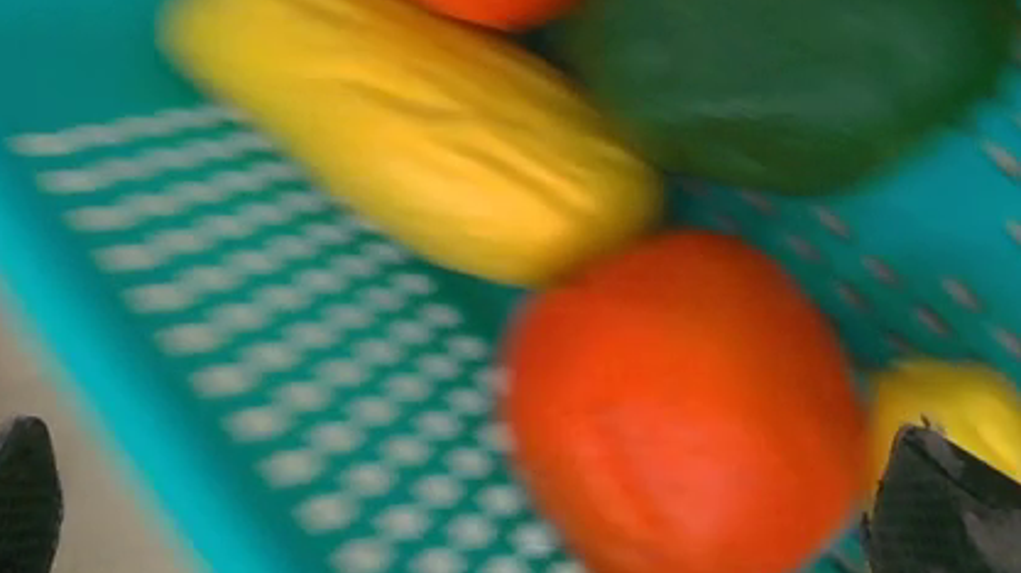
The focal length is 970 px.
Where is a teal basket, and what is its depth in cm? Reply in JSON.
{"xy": [290, 375], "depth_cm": 19.7}
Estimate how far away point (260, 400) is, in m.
0.19
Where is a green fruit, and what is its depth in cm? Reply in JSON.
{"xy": [792, 23], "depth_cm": 17.4}
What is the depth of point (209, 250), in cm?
20.8
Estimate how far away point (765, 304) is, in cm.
18.4
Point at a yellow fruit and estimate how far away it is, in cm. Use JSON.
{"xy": [422, 118], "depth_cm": 20.7}
